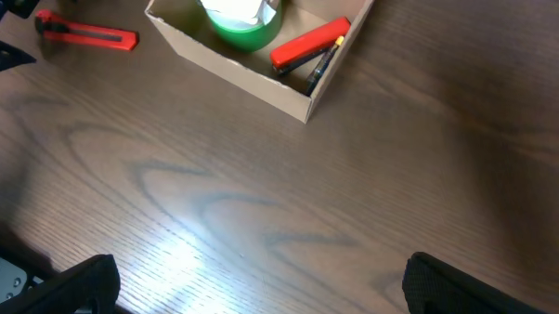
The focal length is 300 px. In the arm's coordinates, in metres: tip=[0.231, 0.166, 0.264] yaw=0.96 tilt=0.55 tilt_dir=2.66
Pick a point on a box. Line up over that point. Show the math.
Box: pixel (178, 18)
Going straight down, the gripper lands at: (277, 220)
Offset right in the picture ≈ -0.113 m
Offset up in the picture ≈ 0.232 m
Picture right, in the arm's axes = (cos(yaw), sin(yaw)) = (cos(0.96), sin(0.96)) = (0.574, 0.819)
Picture up, in the arm's axes = (-sin(yaw), cos(yaw)) = (-0.819, 0.574)
Move = offset right × picture right + offset up × picture up = -0.113 × (0.574, 0.819) + 0.232 × (-0.819, 0.574) = (-0.255, 0.041) m
Goal = tip + move = (0.231, 0.166) + (-0.255, 0.041) = (-0.024, 0.207) m
Length of the move = √((-0.255)² + 0.041²) = 0.258 m
Already lined up (within 0.02 m)? 0.258 ≥ 0.02, so no
